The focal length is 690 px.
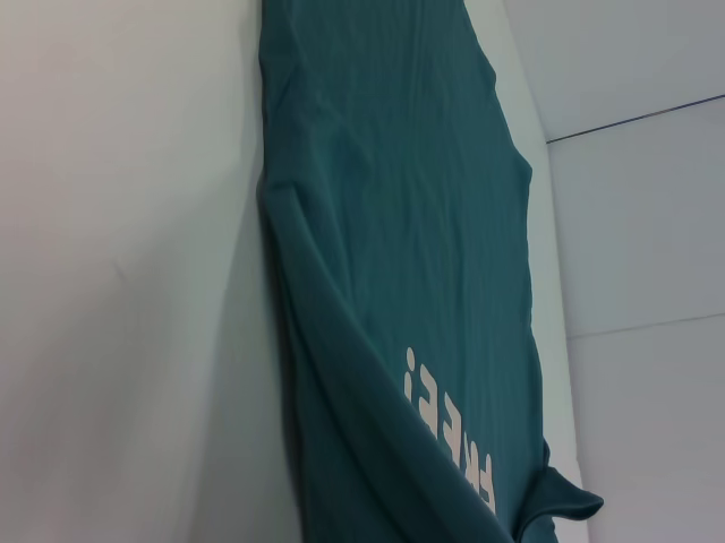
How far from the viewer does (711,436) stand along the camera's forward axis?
33.85 inches

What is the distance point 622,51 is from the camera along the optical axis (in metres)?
1.028

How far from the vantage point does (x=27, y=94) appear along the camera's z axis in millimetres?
166

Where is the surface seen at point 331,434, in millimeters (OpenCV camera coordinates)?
(-9, 58, 251)

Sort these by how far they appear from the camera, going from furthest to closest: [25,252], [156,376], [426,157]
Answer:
1. [426,157]
2. [156,376]
3. [25,252]

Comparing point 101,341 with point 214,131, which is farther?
point 214,131

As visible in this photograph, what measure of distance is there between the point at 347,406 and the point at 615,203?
3.075ft

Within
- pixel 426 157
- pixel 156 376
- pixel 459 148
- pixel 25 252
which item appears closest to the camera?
pixel 25 252

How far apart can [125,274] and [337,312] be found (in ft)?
0.288

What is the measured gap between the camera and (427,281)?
1.399 feet

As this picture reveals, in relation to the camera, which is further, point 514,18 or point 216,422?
point 514,18

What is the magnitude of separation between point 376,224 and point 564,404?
0.613 m

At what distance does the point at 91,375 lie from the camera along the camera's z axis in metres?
0.169

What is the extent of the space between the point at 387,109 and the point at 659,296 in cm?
70.4

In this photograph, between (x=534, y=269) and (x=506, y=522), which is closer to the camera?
(x=506, y=522)

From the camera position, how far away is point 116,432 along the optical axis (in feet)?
0.571

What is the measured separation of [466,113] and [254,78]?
37.3cm

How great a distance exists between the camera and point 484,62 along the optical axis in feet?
2.367

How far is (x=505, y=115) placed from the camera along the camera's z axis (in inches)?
32.89

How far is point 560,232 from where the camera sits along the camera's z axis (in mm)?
1097

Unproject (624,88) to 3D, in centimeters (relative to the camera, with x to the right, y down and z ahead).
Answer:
(41.8, -29.3, 108.2)

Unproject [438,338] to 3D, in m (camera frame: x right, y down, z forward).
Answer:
(0.052, 0.039, 0.428)

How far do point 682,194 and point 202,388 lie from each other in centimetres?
99.2
